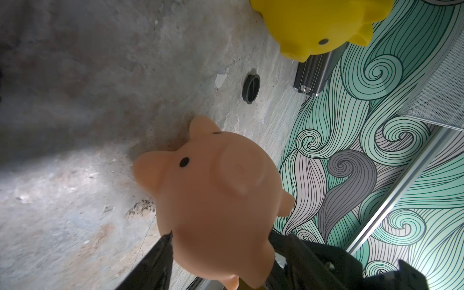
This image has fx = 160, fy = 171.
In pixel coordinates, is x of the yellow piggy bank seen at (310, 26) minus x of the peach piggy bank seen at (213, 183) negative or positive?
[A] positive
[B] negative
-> [A]
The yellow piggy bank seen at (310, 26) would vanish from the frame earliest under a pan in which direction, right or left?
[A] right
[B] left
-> [B]
